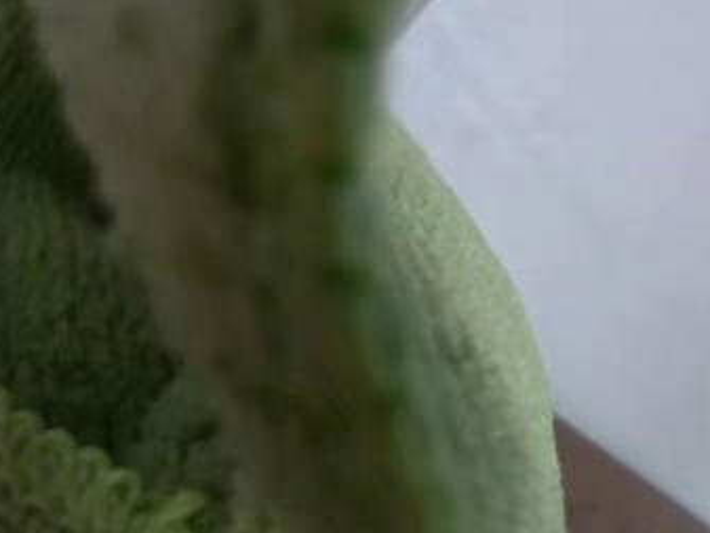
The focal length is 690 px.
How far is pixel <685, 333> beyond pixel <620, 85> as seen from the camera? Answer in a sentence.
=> Pixel <685, 333> is farther by 180 mm.
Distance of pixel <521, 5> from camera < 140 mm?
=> No.
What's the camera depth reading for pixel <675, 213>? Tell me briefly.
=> 461 mm or so.
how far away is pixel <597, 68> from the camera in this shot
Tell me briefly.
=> Approximately 381 mm.
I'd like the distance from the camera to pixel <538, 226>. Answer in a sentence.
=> It's about 480 mm away.
